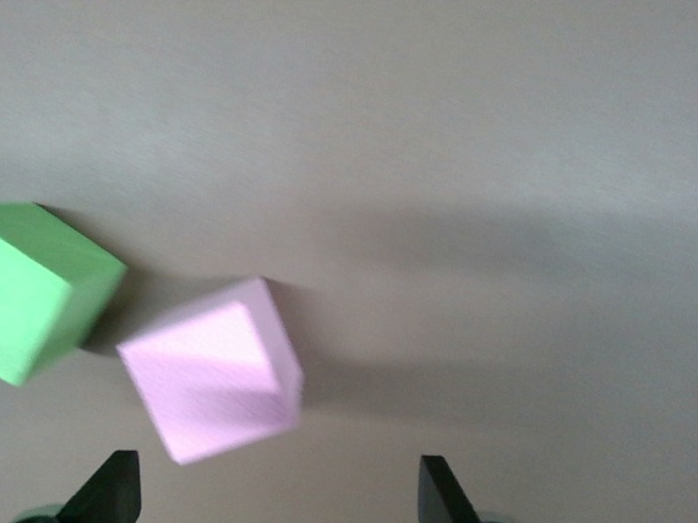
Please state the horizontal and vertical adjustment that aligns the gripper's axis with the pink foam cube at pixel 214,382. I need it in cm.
Go 3.2 centimetres to the left and 2.1 centimetres up.

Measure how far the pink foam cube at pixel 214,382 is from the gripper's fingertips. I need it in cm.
Distance is 6.1 centimetres.

